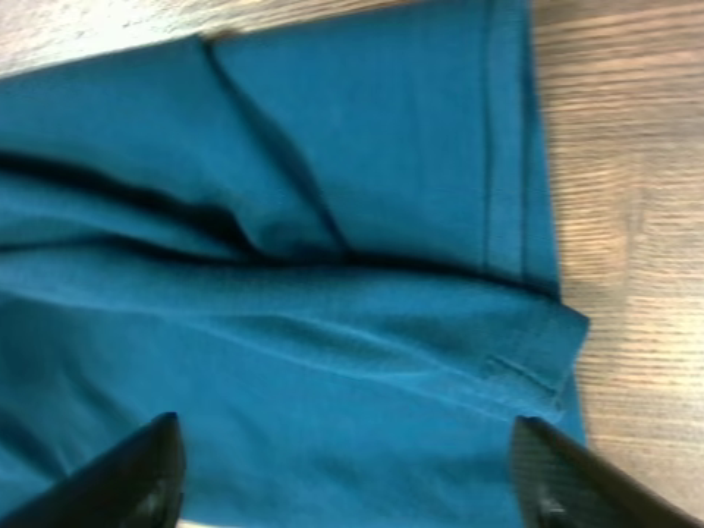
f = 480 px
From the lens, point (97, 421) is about 28.9 cm away.
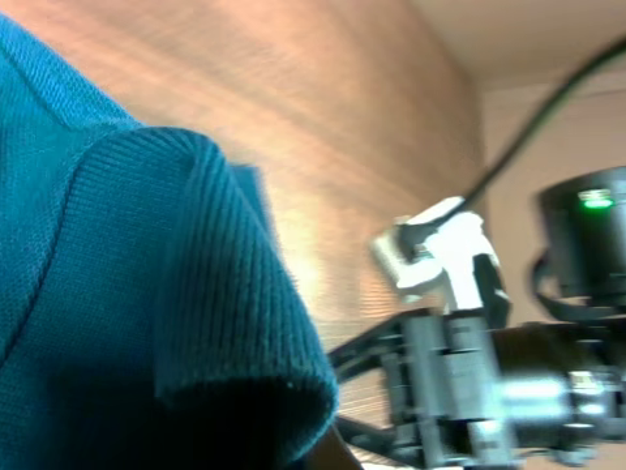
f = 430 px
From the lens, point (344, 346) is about 19.9 cm away.
